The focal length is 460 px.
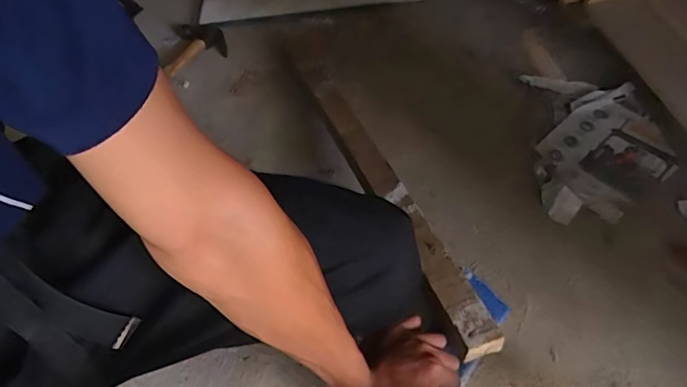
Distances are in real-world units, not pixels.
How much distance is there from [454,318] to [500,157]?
1.106ft

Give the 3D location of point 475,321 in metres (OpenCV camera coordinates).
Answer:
(0.139, 0.135, 0.481)

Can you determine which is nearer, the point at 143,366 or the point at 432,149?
the point at 143,366

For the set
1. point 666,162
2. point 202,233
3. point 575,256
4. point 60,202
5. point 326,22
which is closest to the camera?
point 202,233

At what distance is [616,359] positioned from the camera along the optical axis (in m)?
0.561

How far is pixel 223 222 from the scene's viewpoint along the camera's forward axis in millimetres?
262

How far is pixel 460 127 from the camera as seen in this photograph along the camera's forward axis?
76.3 centimetres

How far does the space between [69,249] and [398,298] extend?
29.5cm

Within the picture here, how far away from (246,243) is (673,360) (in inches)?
22.31

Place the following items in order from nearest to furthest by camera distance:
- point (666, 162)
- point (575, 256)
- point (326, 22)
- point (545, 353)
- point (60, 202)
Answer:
point (60, 202) → point (545, 353) → point (575, 256) → point (666, 162) → point (326, 22)

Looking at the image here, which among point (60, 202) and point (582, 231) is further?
point (582, 231)

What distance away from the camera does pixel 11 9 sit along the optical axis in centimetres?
18.3

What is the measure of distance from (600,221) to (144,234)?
25.01 inches

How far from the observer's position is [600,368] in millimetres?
557

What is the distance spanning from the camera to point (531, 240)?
646 millimetres

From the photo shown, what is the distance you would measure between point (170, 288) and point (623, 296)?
56.1 centimetres

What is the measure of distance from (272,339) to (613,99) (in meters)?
0.728

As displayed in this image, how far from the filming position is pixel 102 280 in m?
0.392

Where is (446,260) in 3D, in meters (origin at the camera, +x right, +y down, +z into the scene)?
(0.121, 0.079, 0.534)

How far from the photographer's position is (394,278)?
41.9 centimetres

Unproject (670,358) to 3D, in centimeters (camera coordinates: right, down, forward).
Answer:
(39.9, 20.1, 55.8)

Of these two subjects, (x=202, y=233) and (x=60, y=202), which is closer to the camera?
(x=202, y=233)

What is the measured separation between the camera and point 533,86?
32.16 inches
